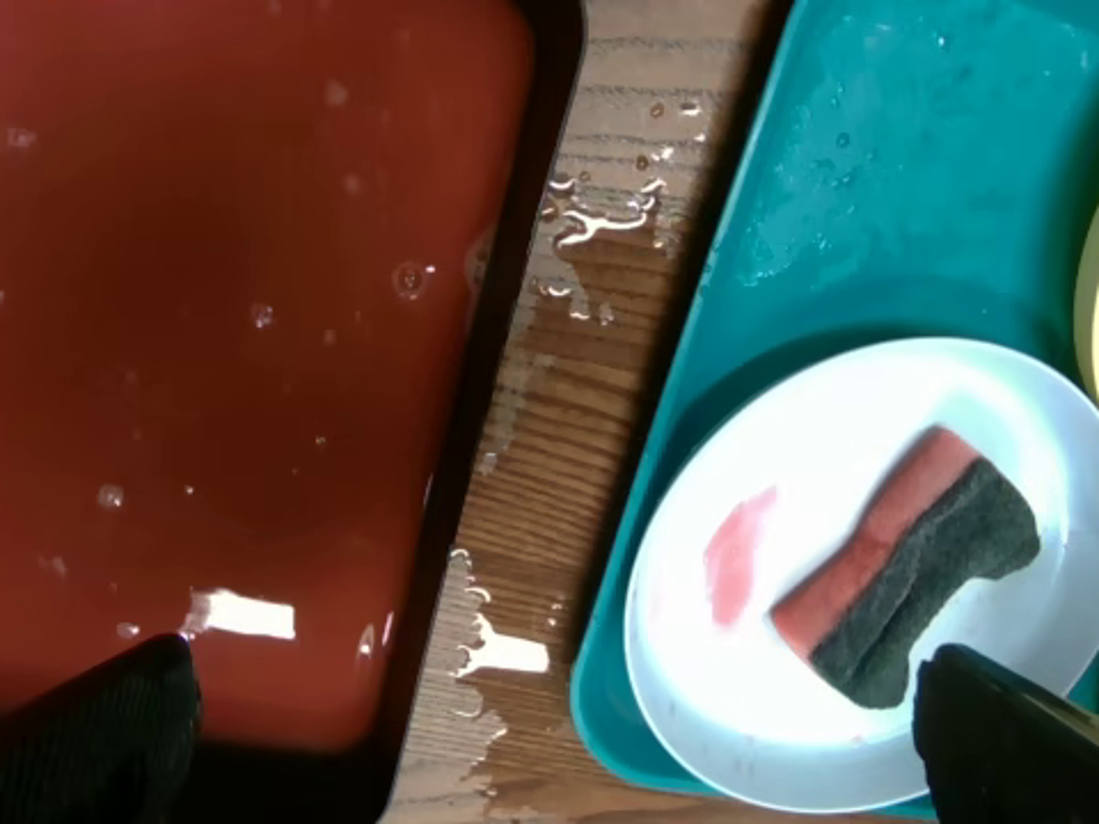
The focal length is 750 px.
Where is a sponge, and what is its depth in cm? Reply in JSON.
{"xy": [946, 534], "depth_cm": 24.3}
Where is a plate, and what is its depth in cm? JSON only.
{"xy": [802, 754], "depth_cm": 29.5}
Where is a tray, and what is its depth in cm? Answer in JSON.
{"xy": [951, 113], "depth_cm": 22.6}
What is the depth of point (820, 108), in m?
0.22
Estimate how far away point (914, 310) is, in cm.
24.4
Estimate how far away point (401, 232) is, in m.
0.21
